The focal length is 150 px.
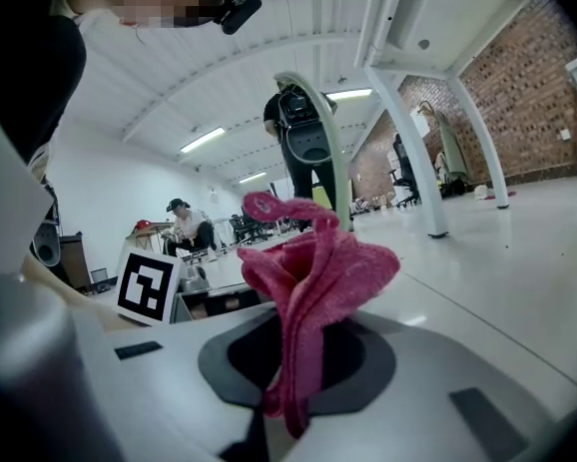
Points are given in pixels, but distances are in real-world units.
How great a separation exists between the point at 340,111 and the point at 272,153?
8.721 ft

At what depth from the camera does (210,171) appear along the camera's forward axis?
15.982ft

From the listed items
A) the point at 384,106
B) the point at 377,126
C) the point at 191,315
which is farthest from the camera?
the point at 377,126

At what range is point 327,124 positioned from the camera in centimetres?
14.3

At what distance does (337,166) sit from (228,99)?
11.624 ft

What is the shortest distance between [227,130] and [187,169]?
1801 mm

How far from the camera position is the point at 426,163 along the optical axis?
0.339 meters

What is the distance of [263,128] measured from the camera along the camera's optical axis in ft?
11.437

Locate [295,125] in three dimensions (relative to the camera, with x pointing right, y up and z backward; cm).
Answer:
(4.9, 82.7, -102.4)

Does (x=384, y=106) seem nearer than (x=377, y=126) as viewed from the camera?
Yes

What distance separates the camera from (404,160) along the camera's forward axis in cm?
173.4

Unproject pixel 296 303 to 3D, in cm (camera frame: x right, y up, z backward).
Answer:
(0.4, -4.0, -7.9)

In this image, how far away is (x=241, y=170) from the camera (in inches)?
220.14

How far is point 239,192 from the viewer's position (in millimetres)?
6396

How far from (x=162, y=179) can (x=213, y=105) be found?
2111 mm

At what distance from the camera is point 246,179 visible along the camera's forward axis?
19.170 feet

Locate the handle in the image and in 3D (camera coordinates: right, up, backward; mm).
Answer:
(340, 162), at (55, 73, -144)

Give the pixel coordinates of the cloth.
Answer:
(314, 276)

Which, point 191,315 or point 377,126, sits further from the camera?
point 377,126
